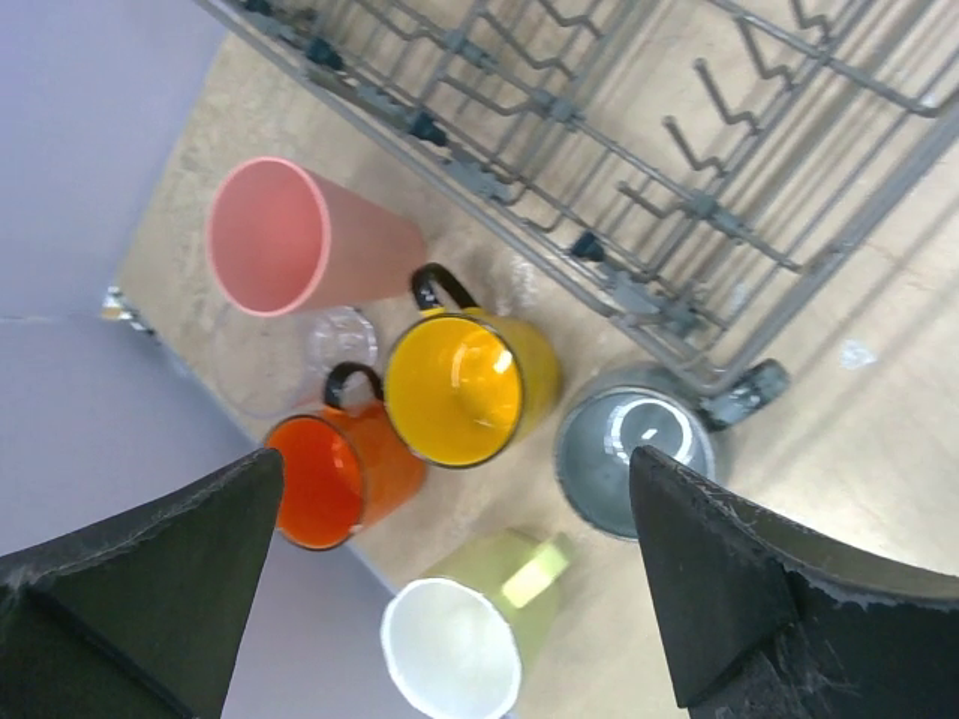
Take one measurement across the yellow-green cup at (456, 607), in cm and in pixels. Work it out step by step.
Physical span ≈ 8.3 cm
Opposite edges: (407, 584), (540, 647)
Span in pixels = √((540 - 407)² + (647 - 584)²) = 147 px
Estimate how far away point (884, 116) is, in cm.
30.9
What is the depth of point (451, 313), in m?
0.325
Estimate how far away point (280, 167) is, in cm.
31.5
